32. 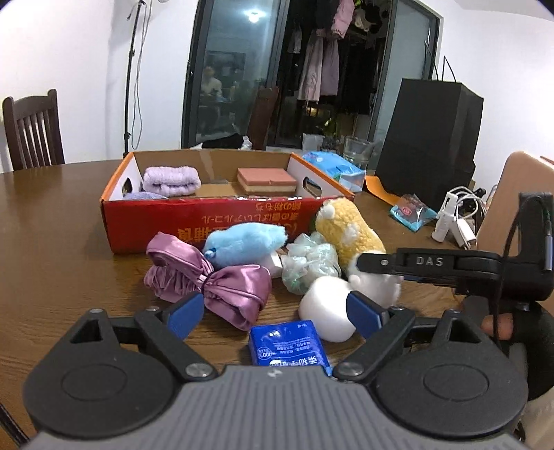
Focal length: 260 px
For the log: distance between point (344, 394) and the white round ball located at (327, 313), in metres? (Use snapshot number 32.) The distance is about 0.164 m.
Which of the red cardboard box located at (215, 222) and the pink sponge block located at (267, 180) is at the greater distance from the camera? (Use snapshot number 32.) It would be the pink sponge block.
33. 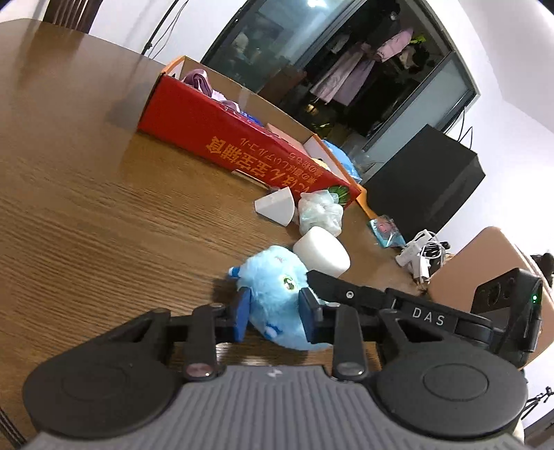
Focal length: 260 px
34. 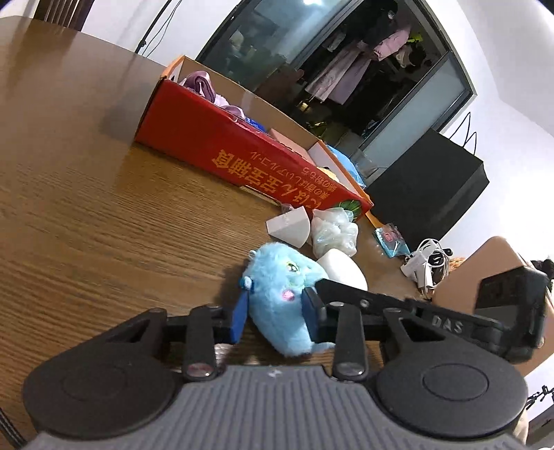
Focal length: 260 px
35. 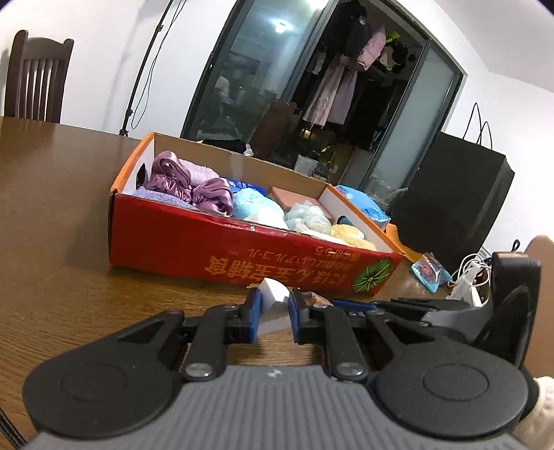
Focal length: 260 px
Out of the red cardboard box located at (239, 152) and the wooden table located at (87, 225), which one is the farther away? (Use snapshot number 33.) The red cardboard box is further.
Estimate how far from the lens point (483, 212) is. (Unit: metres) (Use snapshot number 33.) Looks like 2.040 m.
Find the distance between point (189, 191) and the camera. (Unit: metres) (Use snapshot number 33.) Roughly 0.235 m from the viewpoint.
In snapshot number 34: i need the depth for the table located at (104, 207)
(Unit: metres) Maybe 0.149 m.
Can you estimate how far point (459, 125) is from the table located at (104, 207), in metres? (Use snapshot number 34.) Around 3.185 m, point to point.
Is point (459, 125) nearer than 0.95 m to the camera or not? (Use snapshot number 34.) No.
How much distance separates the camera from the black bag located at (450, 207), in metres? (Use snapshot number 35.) I'd estimate 0.518 m.
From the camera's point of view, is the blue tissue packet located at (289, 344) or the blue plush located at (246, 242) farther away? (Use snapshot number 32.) The farther one is the blue plush.
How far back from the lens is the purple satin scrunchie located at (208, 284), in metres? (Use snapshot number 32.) Looks like 0.222 m.
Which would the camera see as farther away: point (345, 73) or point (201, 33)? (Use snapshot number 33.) That would be point (345, 73).
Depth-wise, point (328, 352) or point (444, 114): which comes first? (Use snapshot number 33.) Point (328, 352).
